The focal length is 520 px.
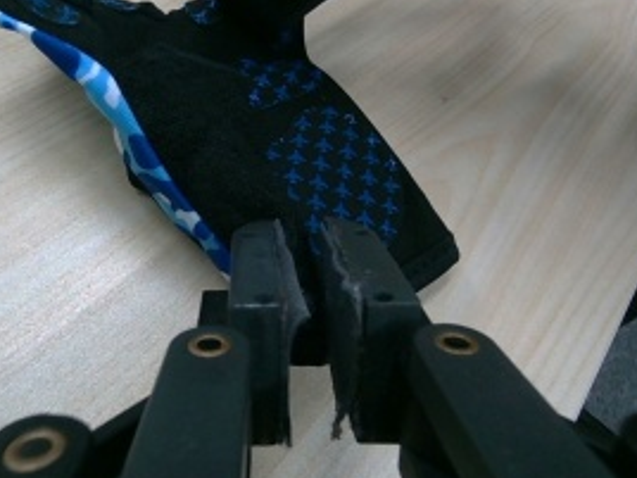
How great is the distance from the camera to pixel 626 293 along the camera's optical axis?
0.17 metres

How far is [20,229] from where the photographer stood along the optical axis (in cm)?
10.9

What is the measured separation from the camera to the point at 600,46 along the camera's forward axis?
0.24 meters

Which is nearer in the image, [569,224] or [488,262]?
[488,262]

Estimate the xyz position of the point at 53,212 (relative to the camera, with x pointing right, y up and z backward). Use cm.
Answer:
(-6.1, 0.6, -11.3)

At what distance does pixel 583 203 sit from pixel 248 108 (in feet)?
0.39

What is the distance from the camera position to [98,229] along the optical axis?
11.6cm

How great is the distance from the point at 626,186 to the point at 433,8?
0.320ft

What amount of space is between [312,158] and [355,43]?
0.247 feet

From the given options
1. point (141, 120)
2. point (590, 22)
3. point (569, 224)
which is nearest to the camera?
point (141, 120)

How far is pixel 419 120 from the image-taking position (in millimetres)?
173

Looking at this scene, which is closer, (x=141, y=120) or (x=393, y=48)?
(x=141, y=120)

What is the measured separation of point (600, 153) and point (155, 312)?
0.17m

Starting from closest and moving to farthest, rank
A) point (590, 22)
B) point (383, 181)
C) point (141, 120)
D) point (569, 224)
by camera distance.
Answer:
point (141, 120), point (383, 181), point (569, 224), point (590, 22)

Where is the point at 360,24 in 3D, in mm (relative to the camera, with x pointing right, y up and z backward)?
(15, 77, -187)

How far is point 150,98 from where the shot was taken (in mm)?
104

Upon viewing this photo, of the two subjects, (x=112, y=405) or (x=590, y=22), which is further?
(x=590, y=22)

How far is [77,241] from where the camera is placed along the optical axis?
112 mm

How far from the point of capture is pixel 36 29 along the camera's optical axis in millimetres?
94

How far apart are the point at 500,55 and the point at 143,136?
16.1 centimetres

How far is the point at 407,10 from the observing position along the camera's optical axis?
202 mm

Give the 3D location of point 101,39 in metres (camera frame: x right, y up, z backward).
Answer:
(-0.049, 0.045, -0.111)

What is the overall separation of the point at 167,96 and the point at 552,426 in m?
0.09
